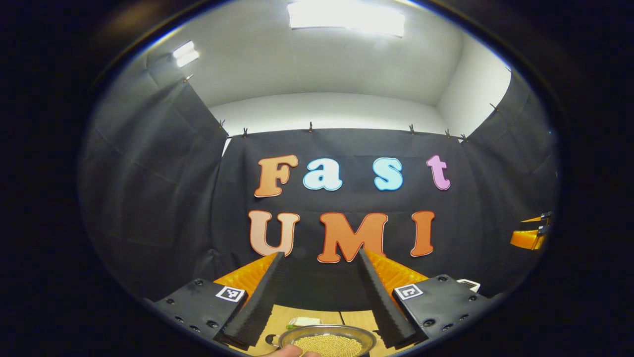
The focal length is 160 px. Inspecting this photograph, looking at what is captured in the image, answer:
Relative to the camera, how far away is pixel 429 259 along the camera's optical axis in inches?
17.58

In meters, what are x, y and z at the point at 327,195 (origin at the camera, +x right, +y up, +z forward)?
(0.043, -0.069, 0.608)

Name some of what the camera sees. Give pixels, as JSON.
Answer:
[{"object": "wooden bench", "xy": [329, 318]}, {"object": "pot", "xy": [327, 341]}]

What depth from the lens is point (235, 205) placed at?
2.128ft

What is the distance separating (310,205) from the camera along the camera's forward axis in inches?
23.75

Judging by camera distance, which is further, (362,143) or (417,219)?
(362,143)

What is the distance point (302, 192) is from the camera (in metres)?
0.625

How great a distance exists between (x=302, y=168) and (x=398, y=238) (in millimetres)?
502

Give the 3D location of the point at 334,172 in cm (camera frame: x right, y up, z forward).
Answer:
(7.3, 3.3, 63.5)

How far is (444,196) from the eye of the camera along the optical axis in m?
0.528

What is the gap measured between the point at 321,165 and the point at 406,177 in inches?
14.35

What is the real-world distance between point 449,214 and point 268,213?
78.8cm

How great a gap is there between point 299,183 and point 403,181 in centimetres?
43.1

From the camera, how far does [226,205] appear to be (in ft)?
2.102

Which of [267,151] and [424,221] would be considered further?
[267,151]

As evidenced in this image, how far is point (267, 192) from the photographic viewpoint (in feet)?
2.131

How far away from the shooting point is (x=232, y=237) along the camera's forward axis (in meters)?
0.598
